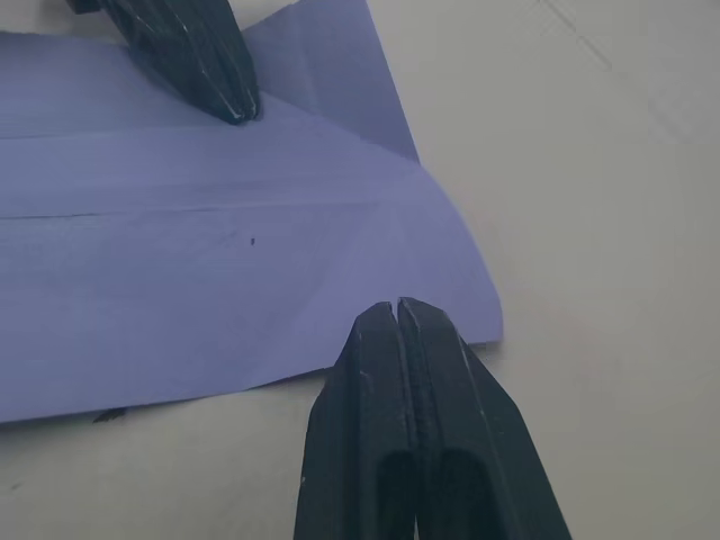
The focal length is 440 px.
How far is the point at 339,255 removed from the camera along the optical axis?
12.3cm

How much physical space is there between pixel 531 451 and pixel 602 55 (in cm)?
27.0

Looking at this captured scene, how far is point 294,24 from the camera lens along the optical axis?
16.6cm

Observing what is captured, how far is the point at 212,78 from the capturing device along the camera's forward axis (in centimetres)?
14.4

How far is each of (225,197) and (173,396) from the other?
0.059 meters

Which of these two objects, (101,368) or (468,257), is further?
(468,257)

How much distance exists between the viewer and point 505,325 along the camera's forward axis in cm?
12.5

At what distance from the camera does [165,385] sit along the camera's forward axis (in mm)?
95

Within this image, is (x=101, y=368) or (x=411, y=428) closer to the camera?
(x=411, y=428)

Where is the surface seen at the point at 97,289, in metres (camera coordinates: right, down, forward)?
(-0.063, 0.005, 0.105)

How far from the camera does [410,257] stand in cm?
12.7

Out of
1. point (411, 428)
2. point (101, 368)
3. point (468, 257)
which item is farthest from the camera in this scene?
point (468, 257)

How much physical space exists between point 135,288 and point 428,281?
0.247 feet

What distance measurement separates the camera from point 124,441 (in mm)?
90

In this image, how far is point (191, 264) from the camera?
4.42 inches

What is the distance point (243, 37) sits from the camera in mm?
152

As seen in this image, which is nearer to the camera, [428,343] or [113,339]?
[428,343]

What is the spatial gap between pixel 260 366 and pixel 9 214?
0.264ft

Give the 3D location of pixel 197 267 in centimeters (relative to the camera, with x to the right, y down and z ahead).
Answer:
(-4.2, 0.0, 11.2)

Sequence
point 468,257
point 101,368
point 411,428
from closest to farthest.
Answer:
point 411,428
point 101,368
point 468,257

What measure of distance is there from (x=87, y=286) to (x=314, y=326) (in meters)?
0.055

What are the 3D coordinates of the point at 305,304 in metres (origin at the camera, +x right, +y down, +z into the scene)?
(-0.014, 0.009, 0.112)
